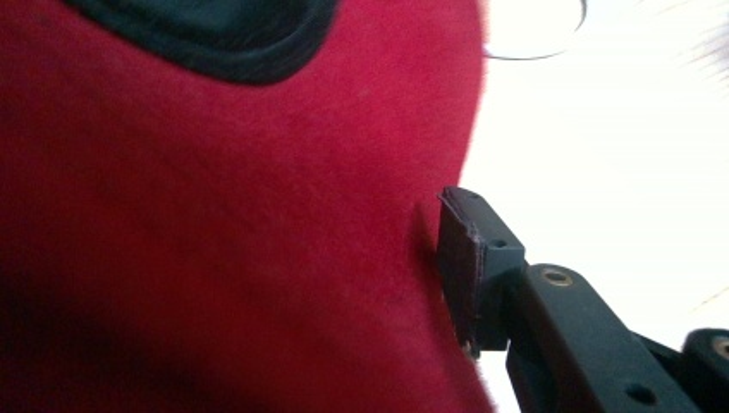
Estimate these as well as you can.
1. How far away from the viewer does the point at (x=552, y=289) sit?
65 millimeters
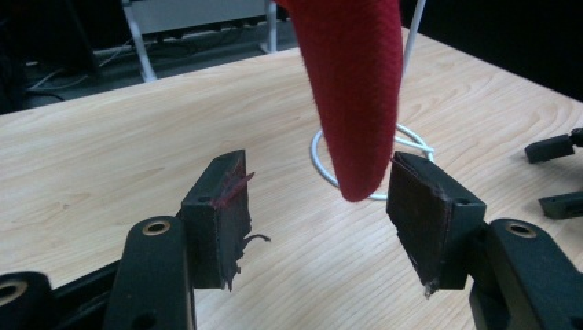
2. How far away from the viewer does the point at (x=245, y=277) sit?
235 millimeters
